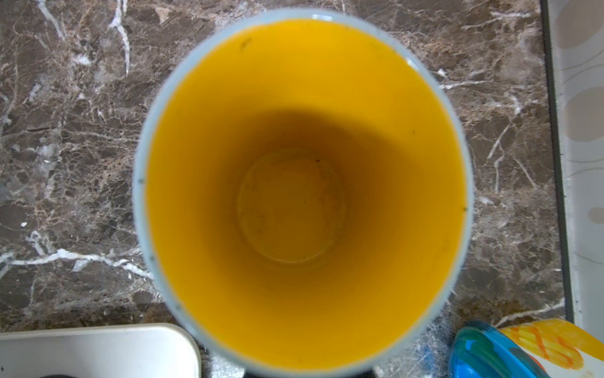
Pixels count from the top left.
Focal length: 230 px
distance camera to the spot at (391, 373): 21.3 centimeters
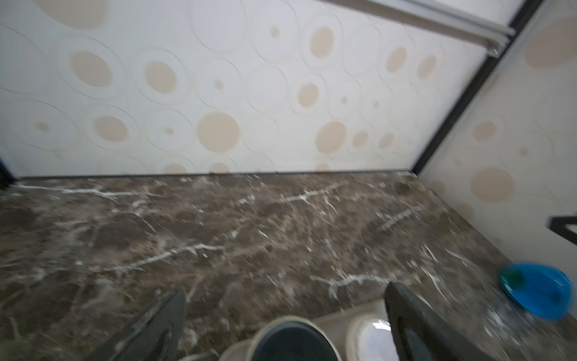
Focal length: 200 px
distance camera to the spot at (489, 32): 52.2 centimeters
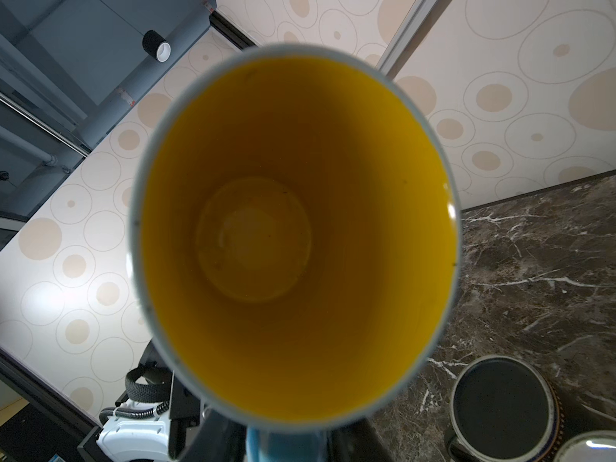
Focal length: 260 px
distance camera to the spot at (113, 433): 30.0 centimeters
